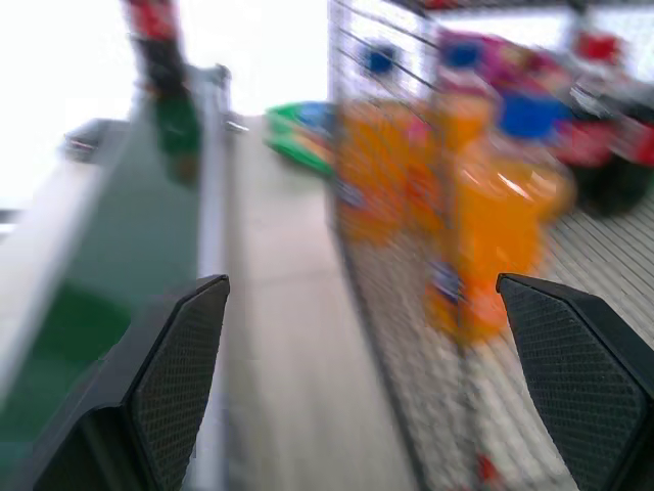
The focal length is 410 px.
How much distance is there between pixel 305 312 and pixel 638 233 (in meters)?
0.319

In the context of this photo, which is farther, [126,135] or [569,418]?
[126,135]

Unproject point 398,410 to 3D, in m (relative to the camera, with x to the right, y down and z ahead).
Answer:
(0.042, 0.097, 0.238)

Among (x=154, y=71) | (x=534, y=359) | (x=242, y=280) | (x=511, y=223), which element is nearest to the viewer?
(x=534, y=359)

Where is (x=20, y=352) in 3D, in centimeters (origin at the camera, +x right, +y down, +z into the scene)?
(-15.0, 5.2, 19.7)

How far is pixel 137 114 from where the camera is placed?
46.1 cm

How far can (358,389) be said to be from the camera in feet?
0.817

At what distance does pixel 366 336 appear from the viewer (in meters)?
0.281

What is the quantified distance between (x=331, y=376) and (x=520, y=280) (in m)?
0.181

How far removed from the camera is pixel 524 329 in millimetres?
92

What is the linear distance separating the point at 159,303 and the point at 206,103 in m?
0.448

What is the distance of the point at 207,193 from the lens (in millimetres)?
316

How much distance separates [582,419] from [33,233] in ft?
1.533

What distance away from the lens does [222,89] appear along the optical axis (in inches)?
20.72

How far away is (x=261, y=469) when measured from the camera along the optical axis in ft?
0.698

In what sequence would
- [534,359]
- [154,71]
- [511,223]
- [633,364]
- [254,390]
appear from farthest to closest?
[154,71] → [254,390] → [511,223] → [534,359] → [633,364]

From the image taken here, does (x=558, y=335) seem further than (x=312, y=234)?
No

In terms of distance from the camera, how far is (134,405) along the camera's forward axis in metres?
0.058

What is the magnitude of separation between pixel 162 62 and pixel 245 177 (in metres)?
0.192

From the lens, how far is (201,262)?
24.9cm

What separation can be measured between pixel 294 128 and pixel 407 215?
191 mm

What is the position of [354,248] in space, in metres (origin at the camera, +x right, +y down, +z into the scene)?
(0.024, 0.001, 0.351)

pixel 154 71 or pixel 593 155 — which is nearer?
pixel 593 155
